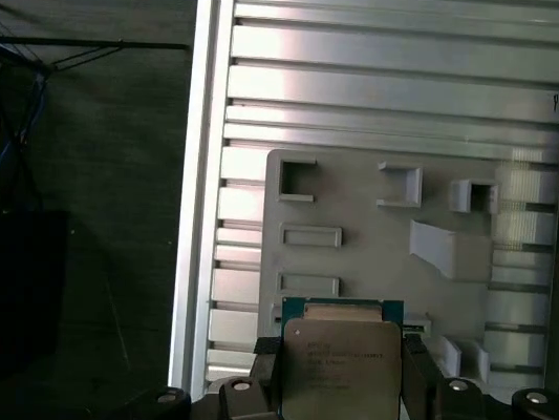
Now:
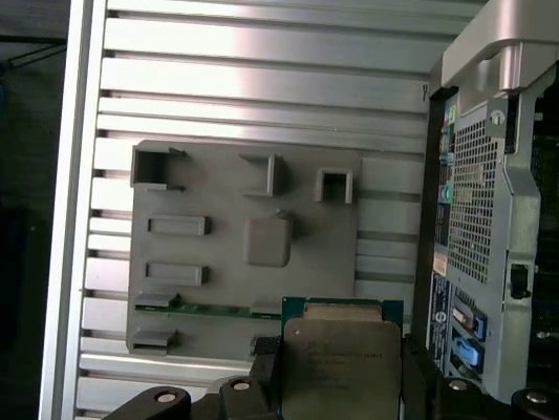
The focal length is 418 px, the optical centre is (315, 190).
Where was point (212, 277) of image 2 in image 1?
[344, 289]
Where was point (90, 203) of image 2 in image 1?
[217, 213]
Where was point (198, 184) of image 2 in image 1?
[329, 194]
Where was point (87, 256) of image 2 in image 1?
[213, 267]
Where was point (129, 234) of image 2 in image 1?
[259, 245]
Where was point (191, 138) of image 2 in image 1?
[321, 147]
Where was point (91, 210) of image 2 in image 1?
[218, 220]
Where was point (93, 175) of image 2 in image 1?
[220, 185]
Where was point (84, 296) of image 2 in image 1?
[210, 308]
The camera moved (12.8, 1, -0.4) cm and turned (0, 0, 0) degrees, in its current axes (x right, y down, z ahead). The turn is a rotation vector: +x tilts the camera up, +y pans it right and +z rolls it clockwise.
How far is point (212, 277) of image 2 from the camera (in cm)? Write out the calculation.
In image 1: (344, 289)
Lens distortion: small
Without the rotation = (344, 289) rotated by (0, 0, 0) degrees = (344, 289)
Parallax in x = 344 - 212 = 132 px
Pixels from centre = 344 - 315 = 29 px
Depth = (focal length × move right - pixels from centre × move ahead) / parallax = (418 × 12.8 - 29 × (-0.4)) / 132 = (5350.4 - (-11.6)) / 132 = 5362 / 132 = 40.6 cm
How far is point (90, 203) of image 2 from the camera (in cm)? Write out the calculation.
In image 1: (217, 213)
Lens distortion: small
Without the rotation = (217, 213) rotated by (0, 0, 0) degrees = (217, 213)
Parallax in x = 217 - 90 = 127 px
Pixels from centre = 217 - 315 = -98 px
Depth = (focal length × move right - pixels from centre × move ahead) / parallax = (418 × 12.8 - (-98) × (-0.4)) / 127 = (5350.4 - 39.2) / 127 = 5311.2 / 127 = 41.8 cm
